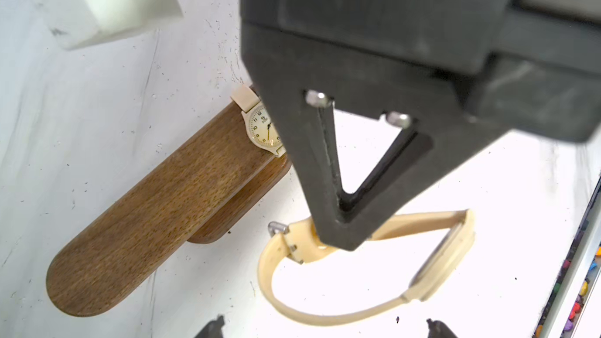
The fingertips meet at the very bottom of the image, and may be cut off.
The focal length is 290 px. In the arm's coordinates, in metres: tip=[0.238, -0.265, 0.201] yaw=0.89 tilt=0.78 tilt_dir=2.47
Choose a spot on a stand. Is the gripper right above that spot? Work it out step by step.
Stand: at (154, 213)
Spot straight below the gripper: (331, 294)
Gap right in the picture ≈ -0.121 m
Gap up in the picture ≈ 0.055 m
Picture right, in the arm's axes = (cos(yaw), sin(yaw)) = (cos(0.89), sin(0.89)) = (0.629, 0.777)
Picture up, in the arm's axes = (-sin(yaw), cos(yaw)) = (-0.777, 0.629)
Move = gap right × picture right + gap up × picture up = -0.121 × (0.629, 0.777) + 0.055 × (-0.777, 0.629) = (-0.119, -0.059) m
Target = tip + move = (0.238, -0.265) + (-0.119, -0.059) = (0.119, -0.324) m
Distance to move = √((-0.119)² + (-0.059)²) = 0.133 m
Lined up (within 0.02 m)? 0.133 ≥ 0.02, so no
